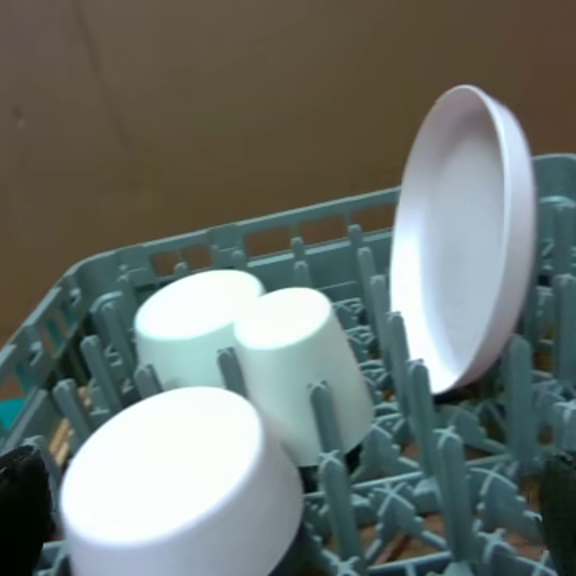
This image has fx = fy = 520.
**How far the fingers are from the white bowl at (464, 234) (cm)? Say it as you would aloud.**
Twenty-seven centimetres

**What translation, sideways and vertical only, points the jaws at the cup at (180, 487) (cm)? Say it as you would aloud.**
Five centimetres left; ten centimetres down

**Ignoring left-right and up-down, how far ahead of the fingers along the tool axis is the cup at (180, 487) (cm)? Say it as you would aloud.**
Nine centimetres

